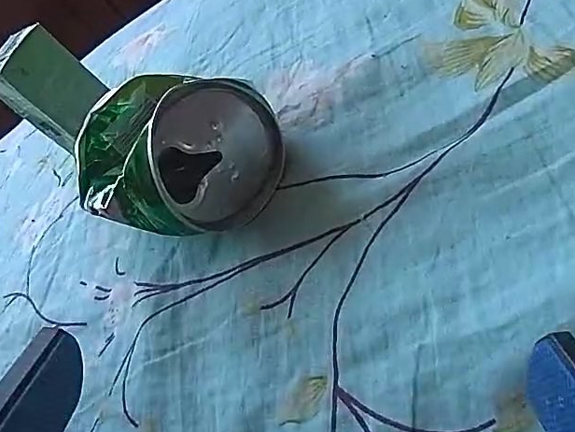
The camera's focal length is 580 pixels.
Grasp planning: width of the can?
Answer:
5.5 cm
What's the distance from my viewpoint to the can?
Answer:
19.4 cm
